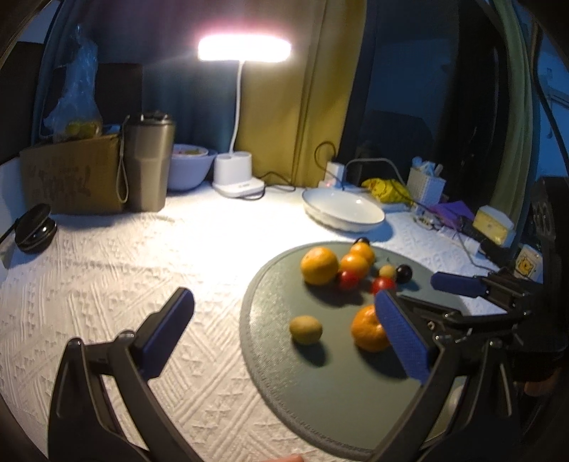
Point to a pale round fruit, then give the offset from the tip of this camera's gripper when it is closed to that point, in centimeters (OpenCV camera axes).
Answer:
[306, 329], offset (1.9, 4.5, 3.2)

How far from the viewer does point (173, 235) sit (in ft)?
0.919

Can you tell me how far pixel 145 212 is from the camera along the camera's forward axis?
0.310 metres

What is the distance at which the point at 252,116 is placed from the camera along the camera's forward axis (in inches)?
17.68

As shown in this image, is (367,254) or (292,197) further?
(292,197)

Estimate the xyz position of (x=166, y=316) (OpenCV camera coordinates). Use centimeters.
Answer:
(-5.0, 3.7, 7.9)

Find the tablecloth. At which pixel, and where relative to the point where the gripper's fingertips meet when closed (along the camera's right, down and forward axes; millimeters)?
[142, 256], offset (-174, -3, 97)

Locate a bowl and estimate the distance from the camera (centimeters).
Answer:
(188,166), 37.4 centimeters

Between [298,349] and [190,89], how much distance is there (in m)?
0.546

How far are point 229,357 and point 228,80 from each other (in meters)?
0.469

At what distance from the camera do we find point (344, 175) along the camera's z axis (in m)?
0.581

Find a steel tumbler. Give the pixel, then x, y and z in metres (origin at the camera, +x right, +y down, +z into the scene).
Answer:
(147, 164), at (-0.204, -0.100, 0.272)

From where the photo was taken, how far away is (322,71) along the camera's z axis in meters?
0.407

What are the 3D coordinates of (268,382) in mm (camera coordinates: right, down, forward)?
(-11, 114, 134)

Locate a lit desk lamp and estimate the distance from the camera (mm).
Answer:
(238,185), 465 mm

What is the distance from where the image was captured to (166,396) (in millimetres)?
105

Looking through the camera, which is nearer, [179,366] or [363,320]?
[179,366]

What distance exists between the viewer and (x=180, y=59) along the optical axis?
1.135 feet

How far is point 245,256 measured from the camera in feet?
0.903

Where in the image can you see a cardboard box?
(71, 177)

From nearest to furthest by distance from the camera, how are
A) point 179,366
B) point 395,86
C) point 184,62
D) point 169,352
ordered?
point 169,352 → point 179,366 → point 184,62 → point 395,86

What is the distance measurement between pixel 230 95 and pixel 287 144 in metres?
0.184

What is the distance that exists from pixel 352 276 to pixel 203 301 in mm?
162
